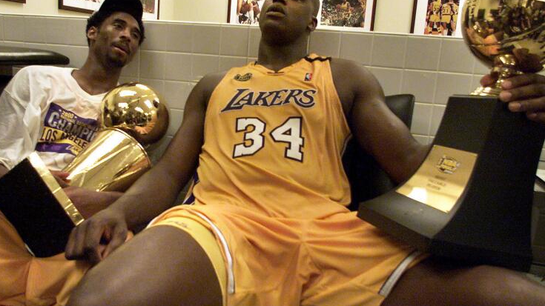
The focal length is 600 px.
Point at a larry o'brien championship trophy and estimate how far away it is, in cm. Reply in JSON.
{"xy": [84, 171], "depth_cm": 177.3}
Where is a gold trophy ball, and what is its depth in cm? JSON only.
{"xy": [136, 112], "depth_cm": 198.2}
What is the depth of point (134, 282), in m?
1.306
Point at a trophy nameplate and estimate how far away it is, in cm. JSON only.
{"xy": [440, 178], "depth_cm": 141.8}
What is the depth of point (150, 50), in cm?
235.8
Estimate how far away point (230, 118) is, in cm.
182.0
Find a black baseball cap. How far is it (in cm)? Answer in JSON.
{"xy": [119, 6], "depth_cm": 221.3}
